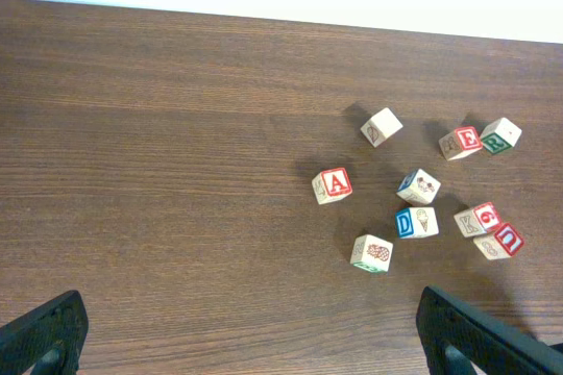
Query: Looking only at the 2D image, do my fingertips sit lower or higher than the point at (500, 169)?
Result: lower
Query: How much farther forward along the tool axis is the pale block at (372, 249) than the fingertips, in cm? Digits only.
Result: 21.9
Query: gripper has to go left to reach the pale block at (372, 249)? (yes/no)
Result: no
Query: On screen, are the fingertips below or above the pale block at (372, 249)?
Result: below
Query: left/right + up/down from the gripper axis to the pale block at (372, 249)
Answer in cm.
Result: 12.4 to the right, 14.0 down
